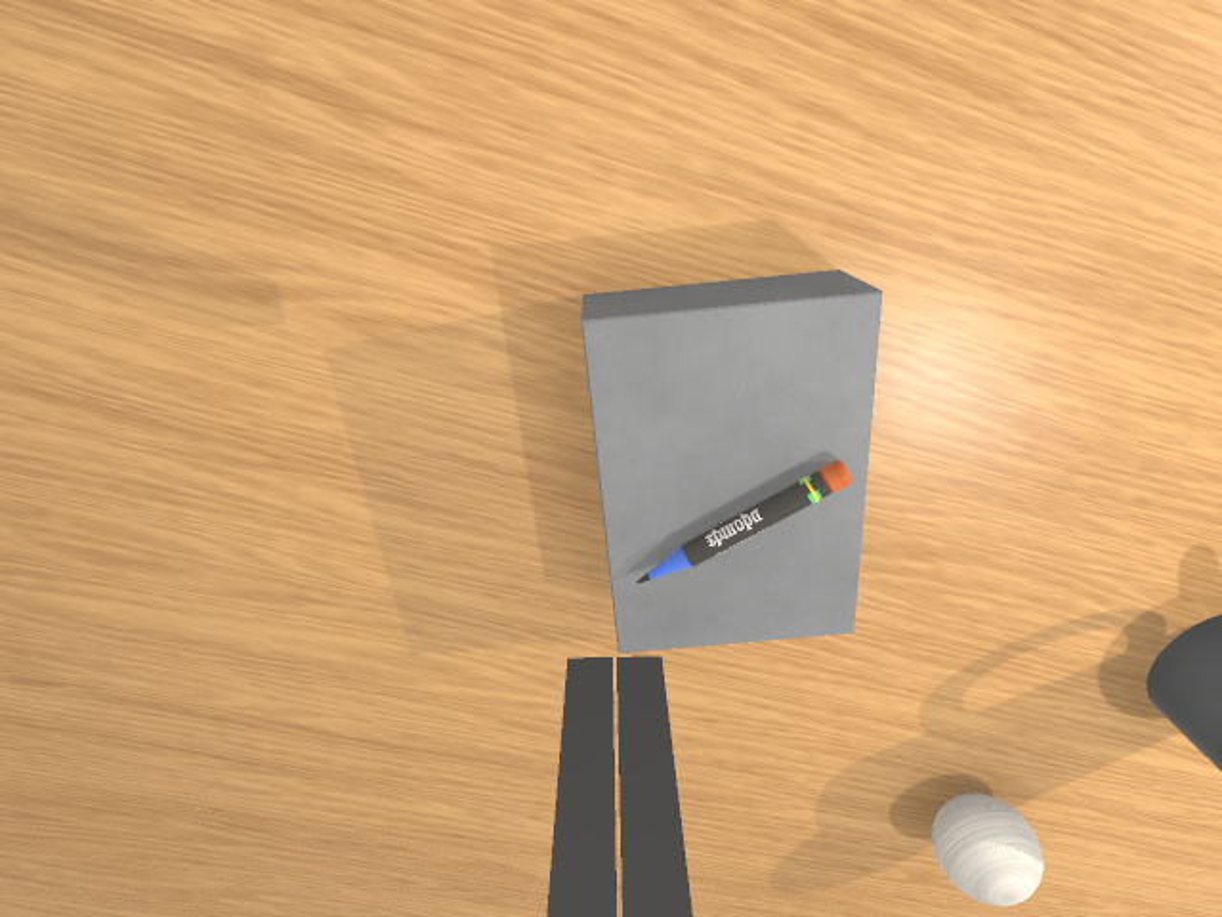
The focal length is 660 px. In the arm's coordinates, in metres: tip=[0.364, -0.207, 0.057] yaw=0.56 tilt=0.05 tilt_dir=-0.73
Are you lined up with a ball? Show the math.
Ball: pixel (988, 849)
Going straight down, the gripper lands at: (607, 478)
Gap right in the picture ≈ 0.206 m
Gap up in the picture ≈ -0.239 m
Picture right, in the arm's axes = (cos(yaw), sin(yaw)) = (cos(0.56), sin(0.56)) = (0.847, 0.531)
Picture up, in the arm's axes = (-sin(yaw), cos(yaw)) = (-0.531, 0.847)
Move = gap right × picture right + gap up × picture up = 0.206 × (0.847, 0.531) + (-0.239) × (-0.531, 0.847) = (0.301, -0.093) m
Target = tip + move = (0.364, -0.207) + (0.301, -0.093) = (0.665, -0.300) m
Length of the move = √(0.301² + (-0.093)²) = 0.315 m
Lined up (within 0.02 m)? 0.315 ≥ 0.02, so no
